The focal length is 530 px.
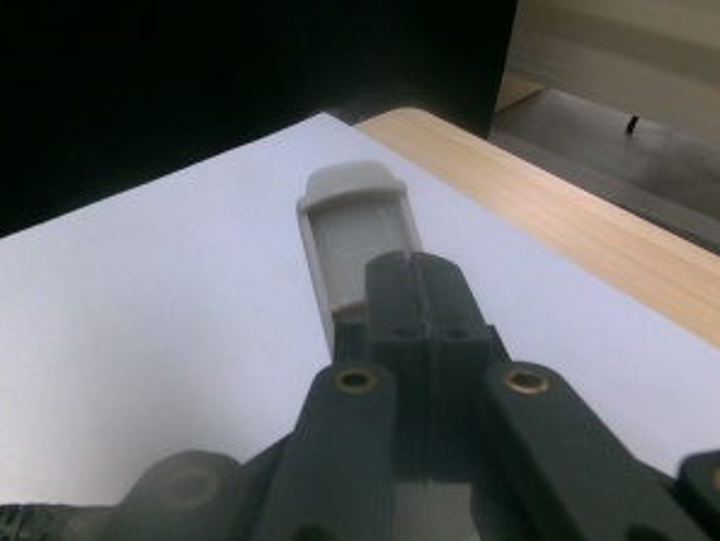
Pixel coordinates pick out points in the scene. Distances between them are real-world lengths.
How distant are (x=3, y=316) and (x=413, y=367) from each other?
1.034 ft

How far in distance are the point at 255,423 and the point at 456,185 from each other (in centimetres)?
25.8

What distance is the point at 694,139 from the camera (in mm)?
1707

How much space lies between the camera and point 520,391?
6.8 cm

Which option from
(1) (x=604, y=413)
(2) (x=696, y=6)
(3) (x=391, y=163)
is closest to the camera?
(1) (x=604, y=413)

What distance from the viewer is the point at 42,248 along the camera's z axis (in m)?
0.354

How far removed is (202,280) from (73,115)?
0.412 meters

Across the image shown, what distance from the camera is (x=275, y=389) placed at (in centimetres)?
26.4

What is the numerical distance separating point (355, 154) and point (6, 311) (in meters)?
0.264

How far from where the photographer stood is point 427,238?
346mm

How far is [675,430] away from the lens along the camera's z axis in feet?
0.788

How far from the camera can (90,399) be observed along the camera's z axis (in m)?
0.264

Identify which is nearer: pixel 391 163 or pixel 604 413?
pixel 604 413

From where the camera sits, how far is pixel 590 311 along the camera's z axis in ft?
0.965

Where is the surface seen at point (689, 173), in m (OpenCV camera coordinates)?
(0.996, -0.293, 1.577)

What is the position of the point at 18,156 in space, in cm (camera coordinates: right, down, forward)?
(-38.6, -12.9, 59.0)

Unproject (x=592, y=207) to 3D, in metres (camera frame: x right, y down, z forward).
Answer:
(0.176, -0.048, 0.397)

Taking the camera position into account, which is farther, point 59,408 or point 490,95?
point 490,95

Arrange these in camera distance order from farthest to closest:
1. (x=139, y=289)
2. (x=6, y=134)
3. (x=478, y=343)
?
(x=6, y=134)
(x=139, y=289)
(x=478, y=343)

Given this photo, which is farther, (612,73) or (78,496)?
(612,73)

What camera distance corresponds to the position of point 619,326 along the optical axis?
28.7cm

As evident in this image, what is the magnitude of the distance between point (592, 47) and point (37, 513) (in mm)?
1486

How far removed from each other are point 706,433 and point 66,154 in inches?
26.47
